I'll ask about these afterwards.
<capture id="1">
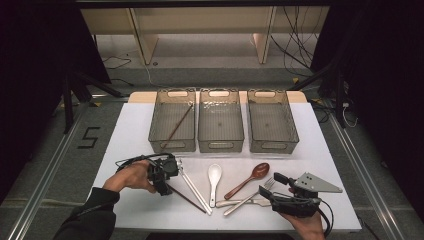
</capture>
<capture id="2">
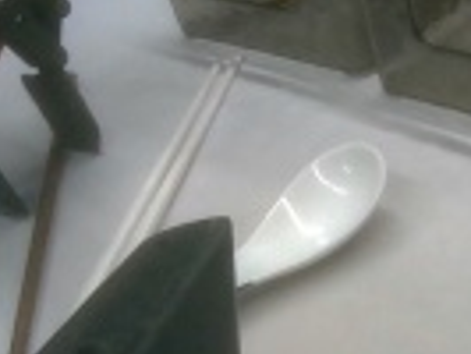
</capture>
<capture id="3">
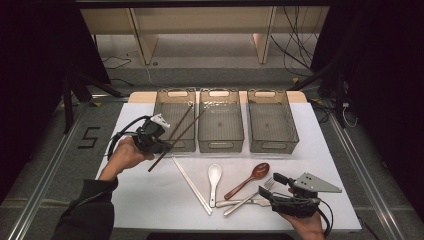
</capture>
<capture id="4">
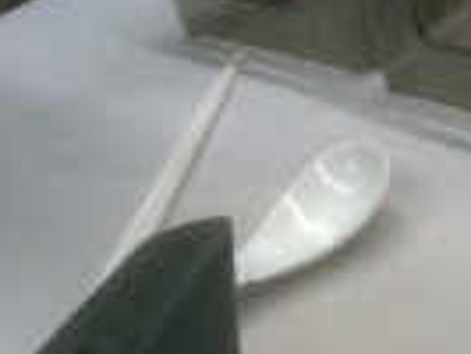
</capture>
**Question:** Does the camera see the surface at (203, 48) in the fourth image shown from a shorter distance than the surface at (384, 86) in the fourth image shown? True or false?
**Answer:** False.

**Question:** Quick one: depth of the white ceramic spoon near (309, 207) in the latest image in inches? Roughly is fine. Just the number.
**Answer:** 11

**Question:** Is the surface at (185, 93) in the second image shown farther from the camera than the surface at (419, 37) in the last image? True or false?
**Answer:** True.

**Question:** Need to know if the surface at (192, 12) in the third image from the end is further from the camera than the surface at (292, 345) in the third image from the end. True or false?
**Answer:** True.

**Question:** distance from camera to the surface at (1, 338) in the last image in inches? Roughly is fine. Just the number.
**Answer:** 12

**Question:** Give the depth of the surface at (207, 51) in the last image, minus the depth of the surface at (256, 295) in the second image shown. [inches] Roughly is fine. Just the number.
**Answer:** 7

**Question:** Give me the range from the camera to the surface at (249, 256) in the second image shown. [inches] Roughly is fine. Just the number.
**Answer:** 11

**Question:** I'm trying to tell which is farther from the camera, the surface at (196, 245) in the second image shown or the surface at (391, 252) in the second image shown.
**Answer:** surface at (391, 252) in the second image shown

